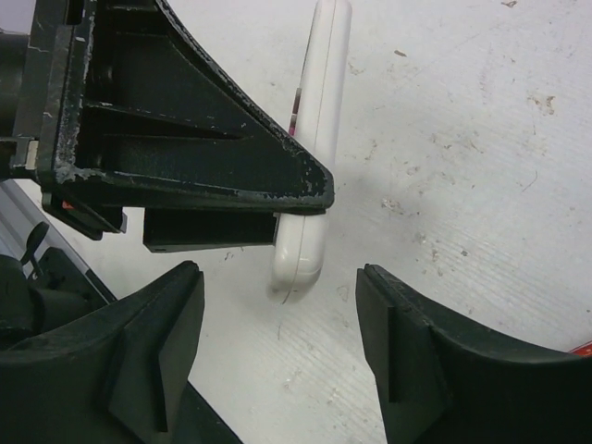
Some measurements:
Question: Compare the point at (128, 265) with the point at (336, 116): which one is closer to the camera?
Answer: the point at (336, 116)

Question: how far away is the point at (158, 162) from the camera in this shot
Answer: approximately 12.7 centimetres

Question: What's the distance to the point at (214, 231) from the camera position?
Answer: approximately 18.4 centimetres

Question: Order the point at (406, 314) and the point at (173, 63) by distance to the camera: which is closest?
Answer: the point at (406, 314)

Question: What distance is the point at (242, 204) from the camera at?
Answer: approximately 12.8 centimetres

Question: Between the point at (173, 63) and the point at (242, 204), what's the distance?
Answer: approximately 5.4 centimetres

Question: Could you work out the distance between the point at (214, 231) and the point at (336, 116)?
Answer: approximately 7.5 centimetres

